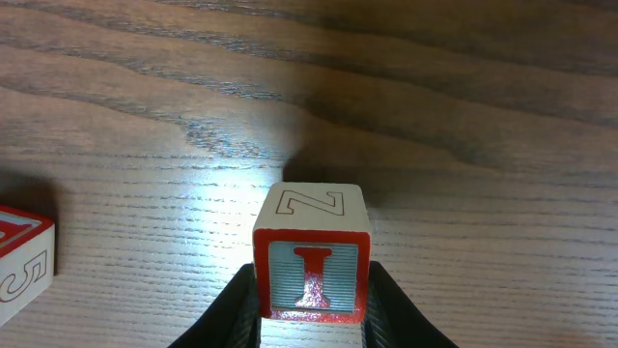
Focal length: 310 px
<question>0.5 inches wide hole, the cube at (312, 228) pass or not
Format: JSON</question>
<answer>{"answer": false}</answer>
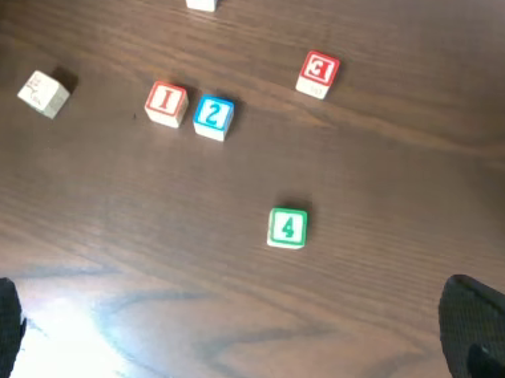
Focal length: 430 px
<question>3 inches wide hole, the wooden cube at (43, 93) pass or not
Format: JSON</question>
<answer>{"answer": true}</answer>
